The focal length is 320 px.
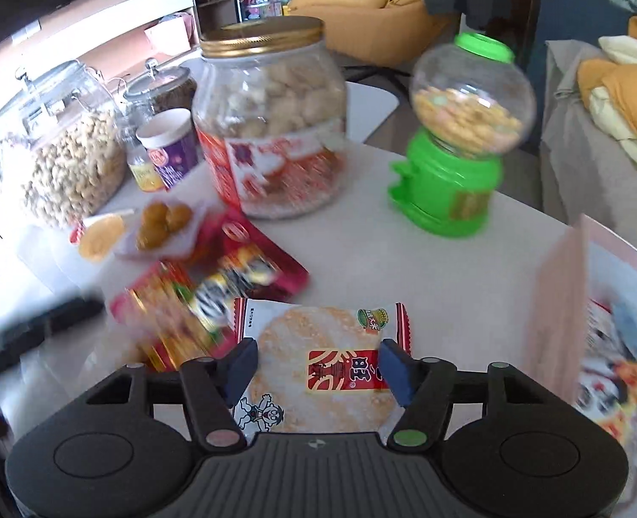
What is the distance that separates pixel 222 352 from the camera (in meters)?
0.17

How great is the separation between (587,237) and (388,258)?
143 mm

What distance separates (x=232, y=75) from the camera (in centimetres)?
17.4

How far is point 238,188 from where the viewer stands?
22.4 cm

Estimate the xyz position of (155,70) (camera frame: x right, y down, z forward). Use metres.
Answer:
(-0.291, -0.343, 0.443)

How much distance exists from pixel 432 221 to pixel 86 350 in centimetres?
27.8

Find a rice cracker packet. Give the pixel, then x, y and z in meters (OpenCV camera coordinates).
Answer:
[321, 365], at (0.001, 0.053, 0.153)

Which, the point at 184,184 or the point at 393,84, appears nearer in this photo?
the point at 184,184

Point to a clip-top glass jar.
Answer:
(61, 148)

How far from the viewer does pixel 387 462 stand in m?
0.05

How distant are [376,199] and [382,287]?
0.09 m

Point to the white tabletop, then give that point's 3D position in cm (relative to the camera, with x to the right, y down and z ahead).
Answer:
(367, 254), at (3.5, -0.3, 22.6)

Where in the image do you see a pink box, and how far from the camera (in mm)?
[567,306], 137 mm

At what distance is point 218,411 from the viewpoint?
0.207ft

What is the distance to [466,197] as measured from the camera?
0.684 ft

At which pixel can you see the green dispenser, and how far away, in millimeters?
[461,139], 180 millimeters

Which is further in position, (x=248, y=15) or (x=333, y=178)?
(x=248, y=15)

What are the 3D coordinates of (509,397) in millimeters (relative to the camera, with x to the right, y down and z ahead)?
(53, 37, 70)

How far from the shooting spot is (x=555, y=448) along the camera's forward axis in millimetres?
41

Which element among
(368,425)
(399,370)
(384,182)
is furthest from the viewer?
(384,182)

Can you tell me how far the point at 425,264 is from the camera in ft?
0.72

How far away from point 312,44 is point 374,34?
4.104ft

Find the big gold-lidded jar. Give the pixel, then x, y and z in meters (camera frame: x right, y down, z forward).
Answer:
(269, 114), at (-0.030, -0.091, 0.183)
